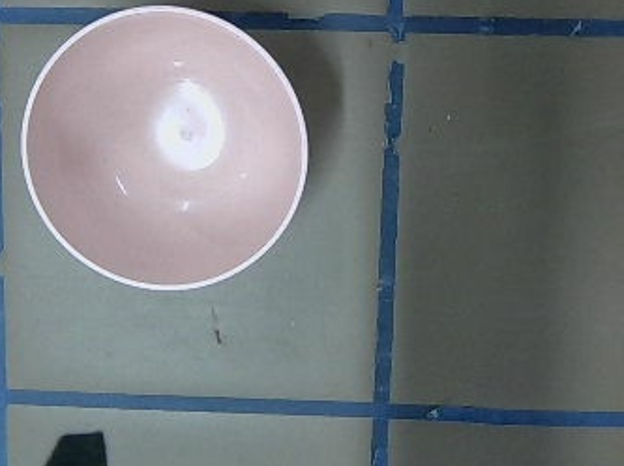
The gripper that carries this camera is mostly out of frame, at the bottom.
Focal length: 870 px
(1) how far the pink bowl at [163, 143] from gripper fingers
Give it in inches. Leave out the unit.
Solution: 14.6
